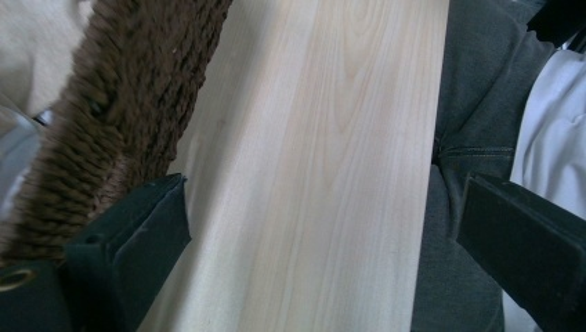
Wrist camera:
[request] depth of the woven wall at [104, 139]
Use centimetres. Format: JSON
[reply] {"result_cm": 10}
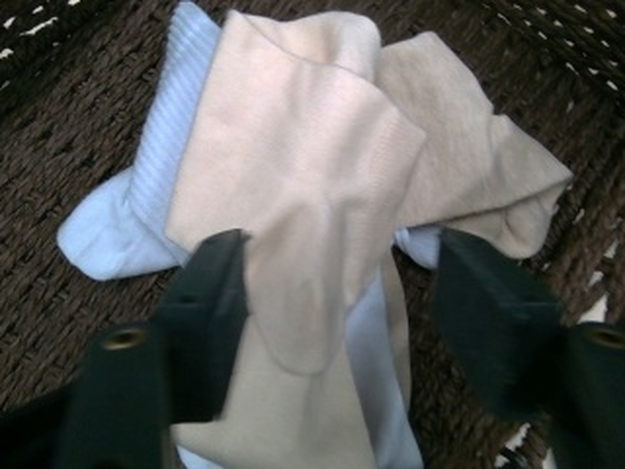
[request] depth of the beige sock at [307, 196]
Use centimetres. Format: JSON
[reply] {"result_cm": 14}
